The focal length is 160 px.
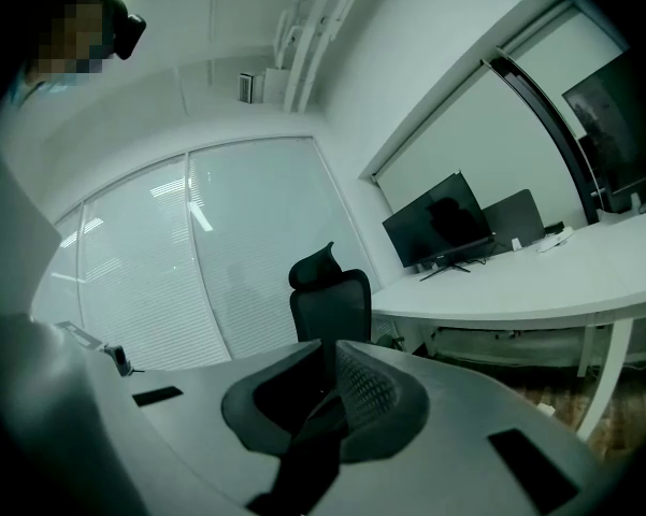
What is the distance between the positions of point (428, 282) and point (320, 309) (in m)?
0.65

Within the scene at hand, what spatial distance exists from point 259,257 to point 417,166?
54.86 inches

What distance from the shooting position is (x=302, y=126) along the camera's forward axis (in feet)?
4.98

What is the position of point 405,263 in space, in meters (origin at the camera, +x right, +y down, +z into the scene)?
(0.597, 0.042, 1.095)

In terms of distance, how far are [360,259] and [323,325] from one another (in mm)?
729

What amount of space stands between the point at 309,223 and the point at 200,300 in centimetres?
92.4

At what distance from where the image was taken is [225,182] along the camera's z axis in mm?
1100

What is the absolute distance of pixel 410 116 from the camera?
86.1cm

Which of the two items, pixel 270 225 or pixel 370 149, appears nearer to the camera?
pixel 270 225

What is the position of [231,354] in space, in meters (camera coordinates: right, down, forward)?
(-0.565, 0.589, 0.842)

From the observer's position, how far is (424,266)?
1.11 metres

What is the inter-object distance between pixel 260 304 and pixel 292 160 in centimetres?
125.1

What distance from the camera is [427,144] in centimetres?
95.2

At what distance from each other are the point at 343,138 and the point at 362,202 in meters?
0.79

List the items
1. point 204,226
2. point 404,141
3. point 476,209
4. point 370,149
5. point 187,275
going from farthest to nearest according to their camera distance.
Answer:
point 370,149, point 404,141, point 204,226, point 187,275, point 476,209

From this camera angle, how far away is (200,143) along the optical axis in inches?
43.40

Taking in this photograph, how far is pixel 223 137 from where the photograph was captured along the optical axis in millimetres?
1190

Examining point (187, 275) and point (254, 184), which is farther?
point (254, 184)

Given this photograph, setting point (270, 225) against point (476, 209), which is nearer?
point (476, 209)

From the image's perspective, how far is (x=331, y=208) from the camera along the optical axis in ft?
4.43

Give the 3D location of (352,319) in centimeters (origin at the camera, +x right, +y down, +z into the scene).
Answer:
(11.2, 24.0, 60.1)

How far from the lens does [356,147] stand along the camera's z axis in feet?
4.62

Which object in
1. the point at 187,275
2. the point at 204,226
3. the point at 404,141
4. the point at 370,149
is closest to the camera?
the point at 187,275
